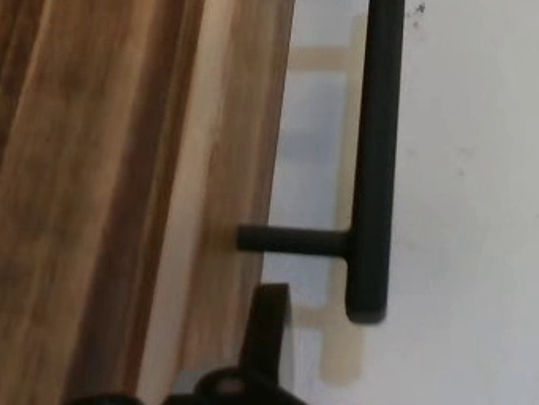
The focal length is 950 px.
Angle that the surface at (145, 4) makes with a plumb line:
82 deg
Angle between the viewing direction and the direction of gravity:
27 deg
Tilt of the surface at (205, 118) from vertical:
21 deg
